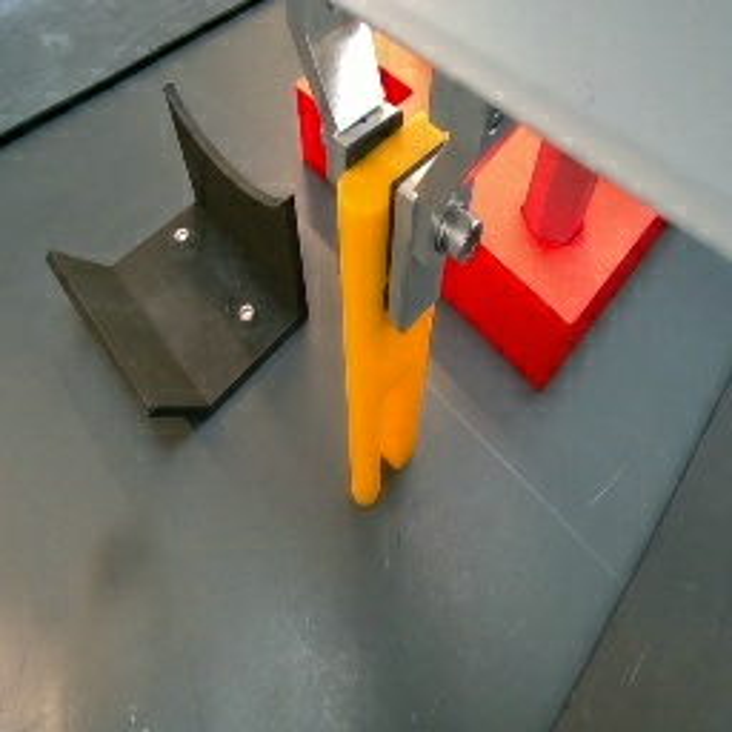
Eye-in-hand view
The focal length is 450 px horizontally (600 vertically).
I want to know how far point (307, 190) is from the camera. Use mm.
345 mm.

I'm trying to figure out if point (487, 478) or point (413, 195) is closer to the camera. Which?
Point (413, 195).

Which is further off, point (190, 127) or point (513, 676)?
Point (190, 127).

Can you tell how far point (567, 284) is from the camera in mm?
236 mm.

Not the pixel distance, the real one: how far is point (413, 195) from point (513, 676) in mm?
173 mm.

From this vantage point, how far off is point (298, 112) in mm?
333 mm.

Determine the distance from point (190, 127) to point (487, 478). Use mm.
239 mm.

